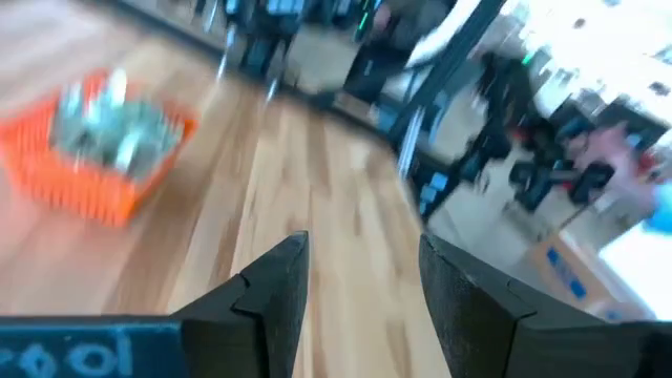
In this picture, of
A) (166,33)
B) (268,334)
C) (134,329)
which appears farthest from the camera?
(166,33)

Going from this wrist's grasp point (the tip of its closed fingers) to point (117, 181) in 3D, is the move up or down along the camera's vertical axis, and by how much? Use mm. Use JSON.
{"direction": "up", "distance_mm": 29}

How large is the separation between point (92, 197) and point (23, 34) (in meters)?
0.329

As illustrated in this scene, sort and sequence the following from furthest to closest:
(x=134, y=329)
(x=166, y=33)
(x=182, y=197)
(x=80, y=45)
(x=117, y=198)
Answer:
(x=166, y=33) → (x=80, y=45) → (x=182, y=197) → (x=117, y=198) → (x=134, y=329)

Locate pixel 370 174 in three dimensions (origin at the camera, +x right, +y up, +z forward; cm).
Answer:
(6.1, 3.5, 65.8)

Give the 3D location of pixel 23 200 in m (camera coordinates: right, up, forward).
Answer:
(-0.262, -0.006, 0.280)

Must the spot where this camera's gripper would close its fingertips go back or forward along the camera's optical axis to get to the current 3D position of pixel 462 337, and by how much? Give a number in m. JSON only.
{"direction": "back", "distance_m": 0.031}

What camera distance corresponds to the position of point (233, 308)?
61 millimetres

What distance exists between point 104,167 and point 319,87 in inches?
21.62

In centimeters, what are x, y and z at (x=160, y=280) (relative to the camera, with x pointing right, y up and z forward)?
(-15.3, -7.5, 29.0)

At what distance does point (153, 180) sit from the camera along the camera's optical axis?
30.9 centimetres

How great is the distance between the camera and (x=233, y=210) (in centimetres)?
39.9

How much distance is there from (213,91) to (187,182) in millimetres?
255

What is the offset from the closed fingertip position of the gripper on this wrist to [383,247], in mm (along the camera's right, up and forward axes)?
(56, -61, 391)

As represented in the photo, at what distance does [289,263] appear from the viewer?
0.081 metres

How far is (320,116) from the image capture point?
75.0 cm

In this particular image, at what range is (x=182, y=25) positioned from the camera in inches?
26.55

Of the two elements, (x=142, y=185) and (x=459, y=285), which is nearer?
(x=459, y=285)

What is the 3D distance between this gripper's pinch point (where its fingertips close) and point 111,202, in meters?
0.268

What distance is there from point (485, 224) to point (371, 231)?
2.245 meters

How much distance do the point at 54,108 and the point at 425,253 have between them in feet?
1.165

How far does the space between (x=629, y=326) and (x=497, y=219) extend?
2814mm

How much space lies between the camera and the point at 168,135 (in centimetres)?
33.9

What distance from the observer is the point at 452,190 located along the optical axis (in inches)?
35.63

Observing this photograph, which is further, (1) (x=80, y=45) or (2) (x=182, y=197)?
(1) (x=80, y=45)

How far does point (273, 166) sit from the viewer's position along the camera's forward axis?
1.671 ft

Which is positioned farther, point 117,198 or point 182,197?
point 182,197
